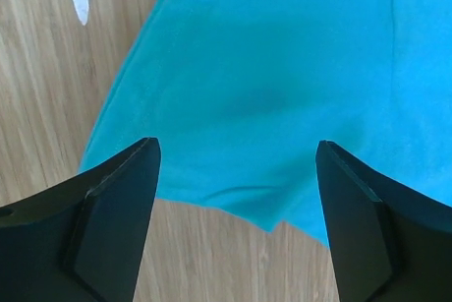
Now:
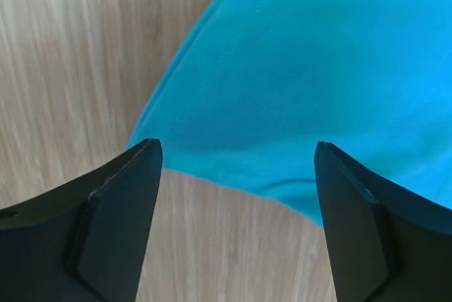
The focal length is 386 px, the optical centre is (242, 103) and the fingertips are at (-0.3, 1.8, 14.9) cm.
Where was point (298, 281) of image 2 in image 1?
[255, 286]
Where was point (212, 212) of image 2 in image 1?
[164, 227]
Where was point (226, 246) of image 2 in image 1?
[182, 258]
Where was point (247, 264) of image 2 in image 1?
[204, 273]
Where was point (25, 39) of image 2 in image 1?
out of view
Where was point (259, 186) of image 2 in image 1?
[202, 197]
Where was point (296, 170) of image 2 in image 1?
[233, 179]
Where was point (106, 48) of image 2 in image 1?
[50, 91]
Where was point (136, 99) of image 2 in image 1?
[80, 131]
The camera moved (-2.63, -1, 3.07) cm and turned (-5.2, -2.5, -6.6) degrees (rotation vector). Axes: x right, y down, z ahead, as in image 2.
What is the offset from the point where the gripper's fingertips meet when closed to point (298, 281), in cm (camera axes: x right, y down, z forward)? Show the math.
Same point in image 1: (255, 286)
Lens distortion: small
Without the rotation = (255, 286) rotated by (5.2, 2.5, 6.6) degrees = (253, 246)
Disparity in x = 253 - 298 = -45 px
Pixels from centre = 253 - 242 = 11 px
Depth = (focal length * move right - pixels from centre * move ahead) / disparity = (386 * (-2.63) - 11 * 3.07) / (-45) = (-1015.18 - 33.77) / (-45) = -1048.95 / (-45) = 23.3 cm
Right of the camera = (x - centre x) * depth / focal length = (298 - 242) * 23.3 / 386 = 3.4 cm
Down from the camera = (y - centre y) * depth / focal length = (281 - 103) * 23.3 / 386 = 10.7 cm
Offset = (right, down, depth) - fingertips = (3.4, 10.7, 23.3) - (-0.3, 1.8, 14.9) = (3.7, 8.9, 8.4) cm
Is that point where the fingertips would close? no
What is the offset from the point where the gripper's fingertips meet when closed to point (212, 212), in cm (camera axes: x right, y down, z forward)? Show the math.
Same point in image 1: (164, 227)
Lens distortion: small
Without the rotation = (164, 227) rotated by (5.2, 2.5, 6.6) degrees = (172, 180)
Disparity in x = 172 - 212 = -40 px
Pixels from centre = 172 - 242 = -70 px
Depth = (focal length * move right - pixels from centre * move ahead) / disparity = (386 * (-2.63) - (-70) * 3.07) / (-40) = (-1015.18 - (-214.9)) / (-40) = -800.28 / (-40) = 20.0 cm
Right of the camera = (x - centre x) * depth / focal length = (212 - 242) * 20.0 / 386 = -1.6 cm
Down from the camera = (y - centre y) * depth / focal length = (212 - 103) * 20.0 / 386 = 5.6 cm
Offset = (right, down, depth) - fingertips = (-1.6, 5.6, 20.0) - (-0.3, 1.8, 14.9) = (-1.3, 3.8, 5.1) cm
Is that point where the fingertips would close? no
